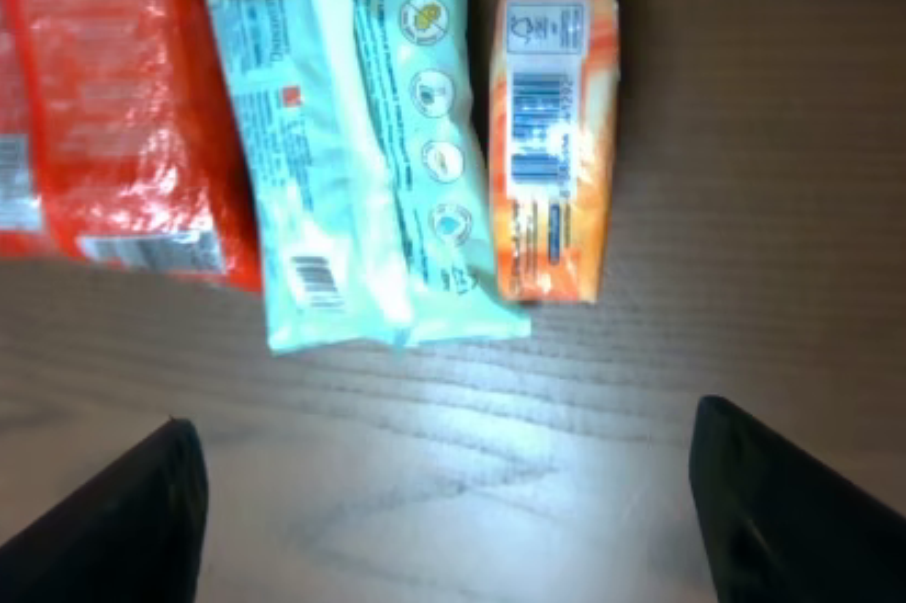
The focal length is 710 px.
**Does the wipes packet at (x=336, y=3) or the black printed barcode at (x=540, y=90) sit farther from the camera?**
wipes packet

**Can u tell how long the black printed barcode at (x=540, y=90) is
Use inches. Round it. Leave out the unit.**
1

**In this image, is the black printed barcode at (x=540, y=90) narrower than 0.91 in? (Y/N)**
Y.

